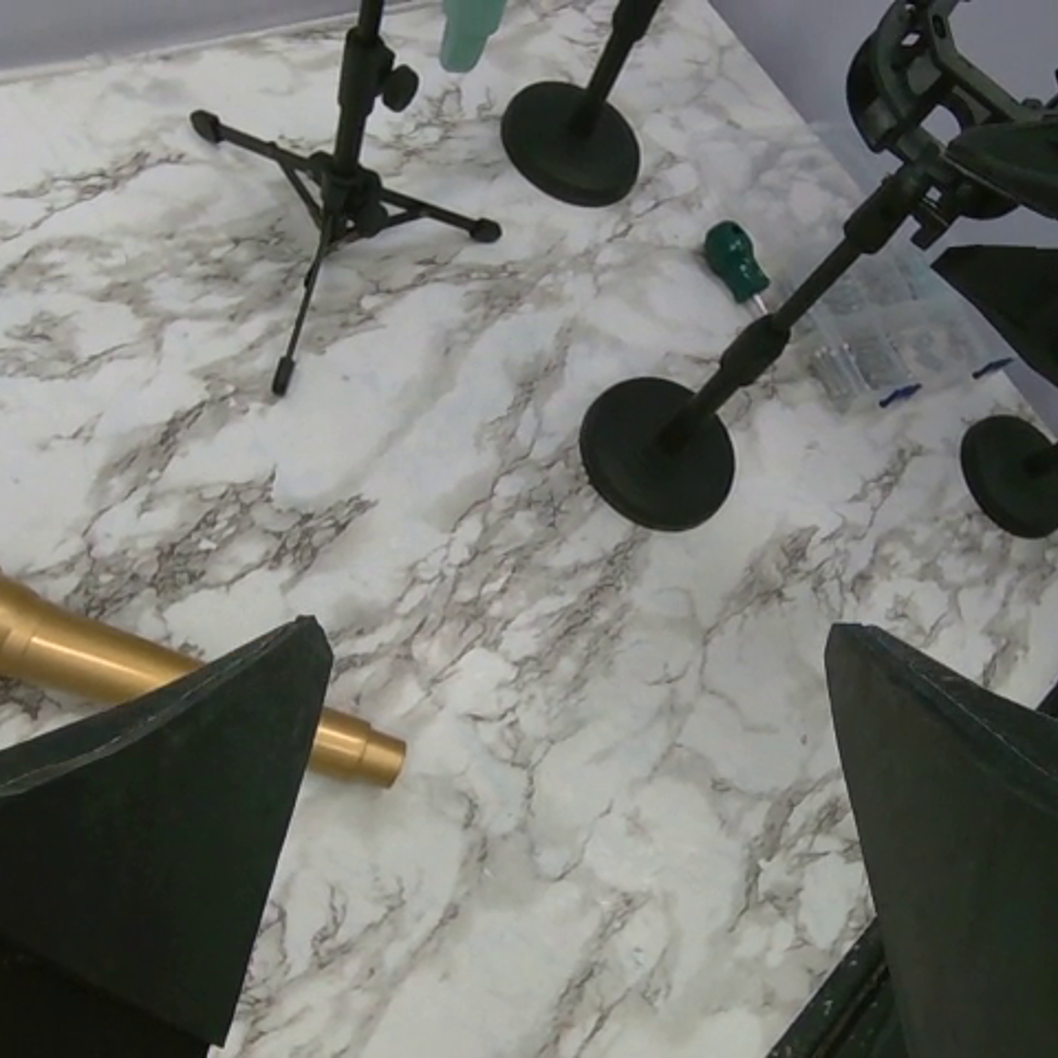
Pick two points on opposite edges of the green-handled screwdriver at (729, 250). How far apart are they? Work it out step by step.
Actual size ≈ 6.3 cm
Edge pixels: (717, 223), (751, 300)
Apparent size = √((751 - 717)² + (300 - 223)²) = 84 px
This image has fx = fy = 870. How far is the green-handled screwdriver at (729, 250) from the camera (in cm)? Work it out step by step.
Depth = focal length · actual size / apparent size = 870 · 6.3 / 84 = 65.2 cm
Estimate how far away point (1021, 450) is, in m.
0.723
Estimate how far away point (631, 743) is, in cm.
50.2
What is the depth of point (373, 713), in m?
0.451
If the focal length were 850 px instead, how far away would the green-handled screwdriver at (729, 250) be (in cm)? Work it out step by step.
Depth = focal length · actual size / apparent size = 850 · 6.3 / 84 = 63.8 cm
